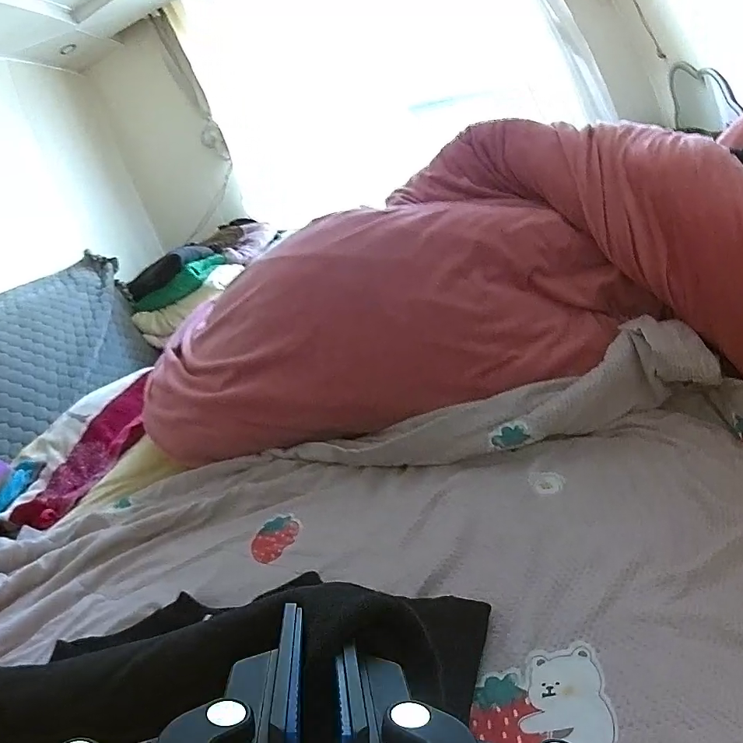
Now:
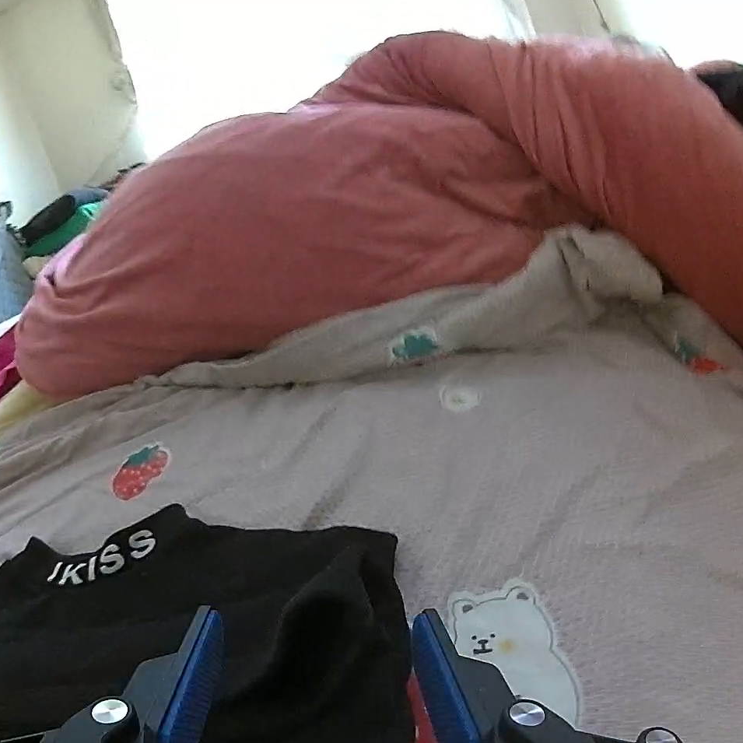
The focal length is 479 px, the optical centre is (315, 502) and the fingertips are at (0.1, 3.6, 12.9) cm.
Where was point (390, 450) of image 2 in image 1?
[489, 530]
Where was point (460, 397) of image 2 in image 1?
[547, 482]
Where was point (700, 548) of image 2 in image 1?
[728, 614]
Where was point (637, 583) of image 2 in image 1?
[672, 643]
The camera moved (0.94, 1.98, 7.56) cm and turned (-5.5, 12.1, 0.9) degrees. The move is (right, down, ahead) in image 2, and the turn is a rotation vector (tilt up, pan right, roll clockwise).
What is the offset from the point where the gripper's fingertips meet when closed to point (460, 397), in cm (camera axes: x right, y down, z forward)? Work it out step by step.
Same point in image 1: (547, 482)
Lens distortion: too large to triangulate
Estimated depth ~ 34.3 cm
Right of the camera ~ 10.9 cm
Down from the camera ~ -7.9 cm
From the fingertips = (right, down, depth) - fingertips = (10.9, -7.9, 34.3) - (0.1, 3.6, 12.9) = (10.8, -11.5, 21.4) cm
Would closing now pinch that exact spot? no
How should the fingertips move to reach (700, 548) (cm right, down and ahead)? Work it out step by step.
Same point in image 1: (728, 614)
Lens distortion: too large to triangulate
Estimated depth ~ 18.1 cm
Right of the camera ~ 19.2 cm
Down from the camera ~ 2.3 cm
From the fingertips = (right, down, depth) - fingertips = (19.2, 2.3, 18.1) - (0.1, 3.6, 12.9) = (19.1, -1.3, 5.2) cm
Would closing now pinch that exact spot? no
